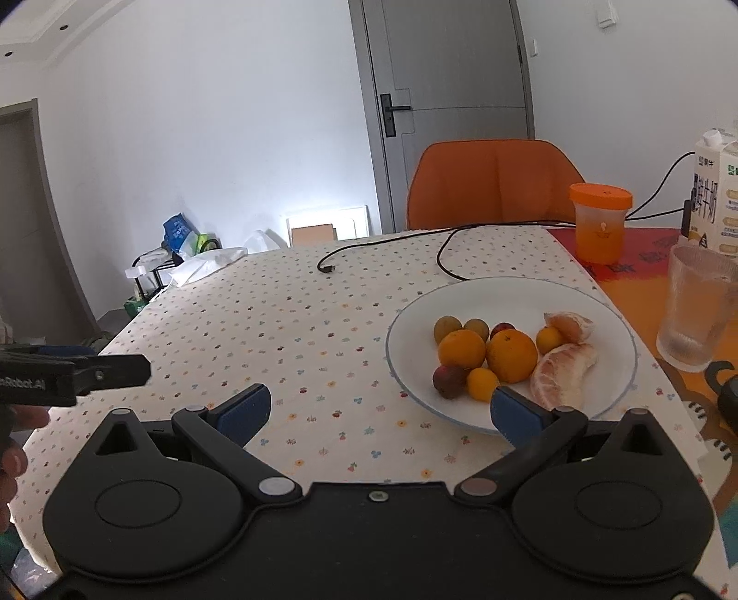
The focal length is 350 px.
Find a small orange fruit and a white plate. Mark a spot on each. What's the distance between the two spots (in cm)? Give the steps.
Small orange fruit: at (462, 349), depth ≈ 25.9 cm
White plate: at (519, 301), depth ≈ 32.9 cm
Difference in the image plane ≈ 8.6 cm
Depth difference = 32.9 − 25.9 = 7.0 cm
Total distance = √(difference in the image plane² + depth difference²) = √(8.6² + 7.0²) = 11.1 cm
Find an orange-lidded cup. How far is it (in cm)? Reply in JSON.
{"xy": [603, 207], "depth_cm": 38.9}
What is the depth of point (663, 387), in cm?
20.9
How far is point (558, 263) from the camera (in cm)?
44.0
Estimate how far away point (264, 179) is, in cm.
176.9
